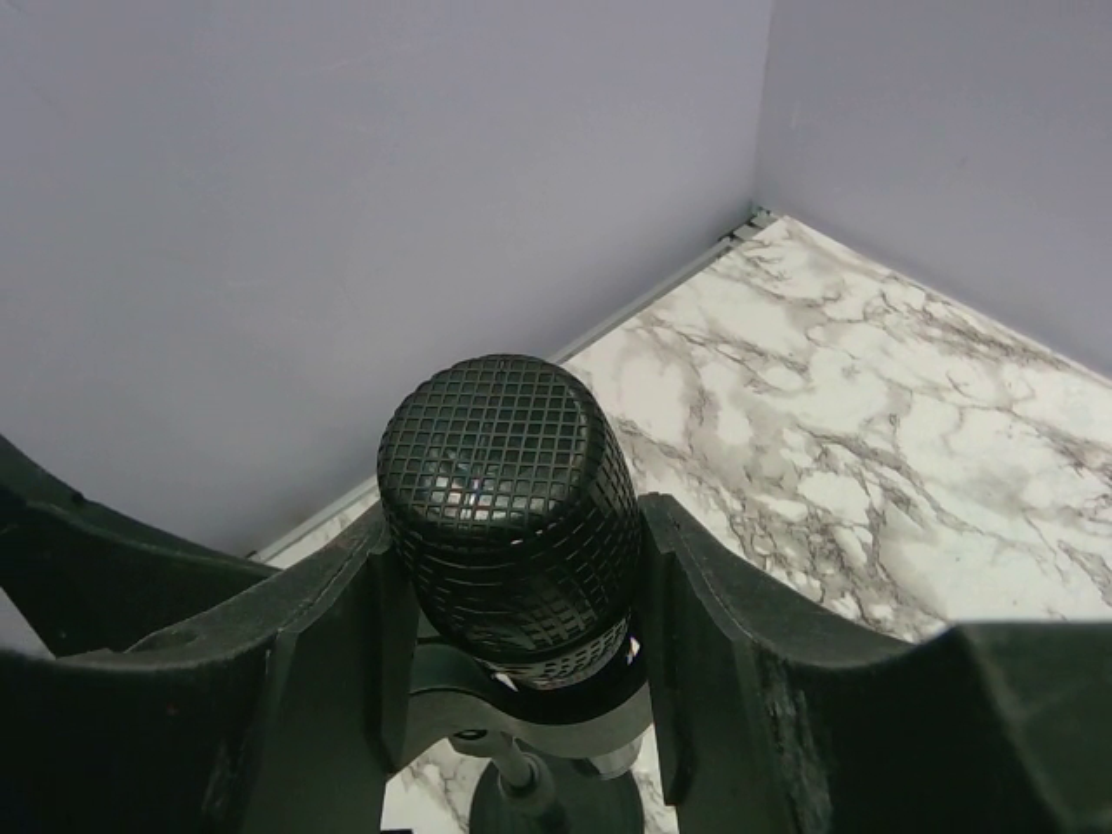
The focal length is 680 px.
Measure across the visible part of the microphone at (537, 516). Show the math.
True size ≈ 3.8 cm
Opposite edges: (403, 561), (631, 485)
Size in pixels = √((631 - 403)² + (561 - 485)²) = 240 px
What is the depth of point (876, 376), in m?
0.610
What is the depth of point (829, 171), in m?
0.696
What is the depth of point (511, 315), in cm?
64.6
